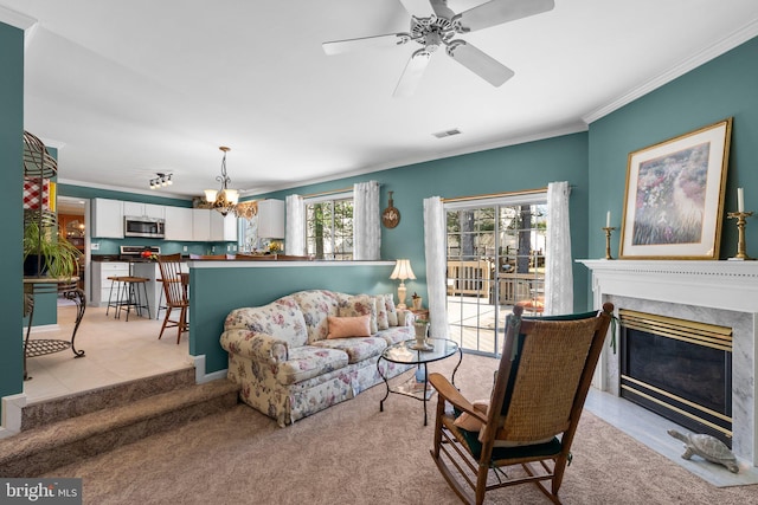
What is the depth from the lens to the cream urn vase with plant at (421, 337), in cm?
322.9
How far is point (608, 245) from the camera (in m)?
3.38
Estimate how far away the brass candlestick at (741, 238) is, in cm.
229.9
